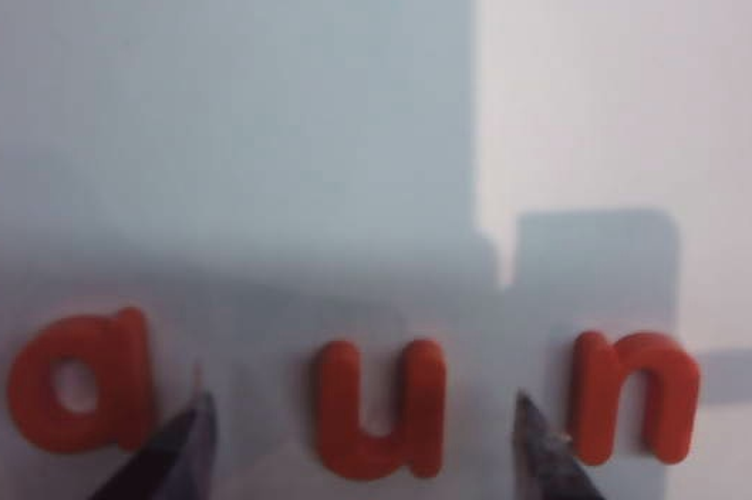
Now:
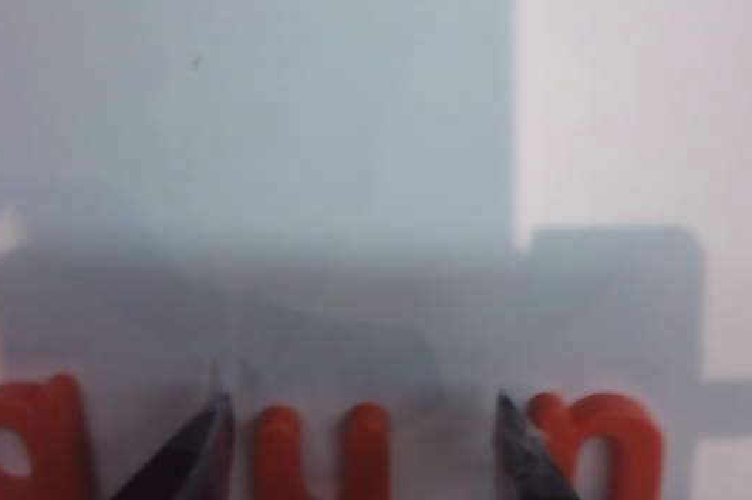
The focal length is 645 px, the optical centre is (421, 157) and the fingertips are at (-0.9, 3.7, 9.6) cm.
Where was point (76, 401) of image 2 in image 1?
[143, 334]
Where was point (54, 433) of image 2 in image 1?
[121, 366]
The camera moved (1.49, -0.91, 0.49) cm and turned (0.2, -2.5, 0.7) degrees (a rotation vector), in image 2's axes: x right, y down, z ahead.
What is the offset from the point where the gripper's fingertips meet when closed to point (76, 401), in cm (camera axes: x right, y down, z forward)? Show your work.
Same point in image 1: (143, 334)
Lens distortion: small
Corrected for the turn = (143, 334) rotated by (-0.2, 2.5, -0.7) degrees = (178, 336)
Disparity in x = 178 - 76 = 102 px
Pixels from centre = 178 - 421 = -243 px
Depth = (focal length × move right - pixels from centre × move ahead) / disparity = (645 × 1.49 - (-243) × 0.49) / 102 = (961.05 - (-119.07)) / 102 = 1080.12 / 102 = 10.6 cm
Right of the camera = (x - centre x) × depth / focal length = (76 - 421) × 10.6 / 645 = -5.7 cm
Down from the camera = (y - centre y) × depth / focal length = (401 - 157) × 10.6 / 645 = 4.0 cm
Offset = (right, down, depth) - fingertips = (-5.7, 4.0, 10.6) - (-0.9, 3.7, 9.6) = (-4.8, 0.3, 1.0) cm
Between the fingers? maybe
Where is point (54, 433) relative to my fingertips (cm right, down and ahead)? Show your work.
Same point in image 1: (121, 366)
Lens distortion: small
Corrected for the turn = (121, 366) rotated by (-0.2, 2.5, -0.7) degrees = (157, 368)
Disparity in x = 157 - 54 = 103 px
Pixels from centre = 157 - 421 = -264 px
Depth = (focal length × move right - pixels from centre × move ahead) / disparity = (645 × 1.49 - (-264) × 0.49) / 103 = (961.05 - (-129.36)) / 103 = 1090.41 / 103 = 10.6 cm
Right of the camera = (x - centre x) × depth / focal length = (54 - 421) × 10.6 / 645 = -6.0 cm
Down from the camera = (y - centre y) × depth / focal length = (433 - 157) × 10.6 / 645 = 4.5 cm
Offset = (right, down, depth) - fingertips = (-6.0, 4.5, 10.6) - (-0.9, 3.7, 9.6) = (-5.1, 0.8, 1.0) cm
Between the fingers? no
